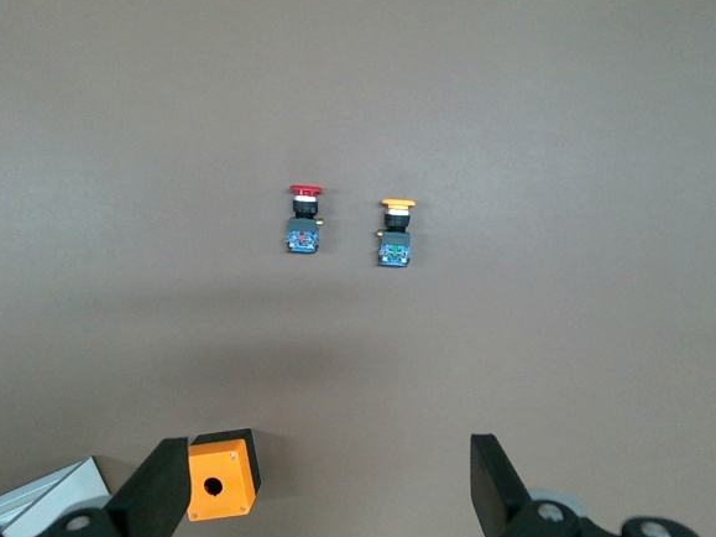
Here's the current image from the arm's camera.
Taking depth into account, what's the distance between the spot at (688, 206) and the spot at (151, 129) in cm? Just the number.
64.2
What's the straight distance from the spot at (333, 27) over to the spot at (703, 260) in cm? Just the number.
51.4
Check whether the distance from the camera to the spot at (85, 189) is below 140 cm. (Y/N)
Y.
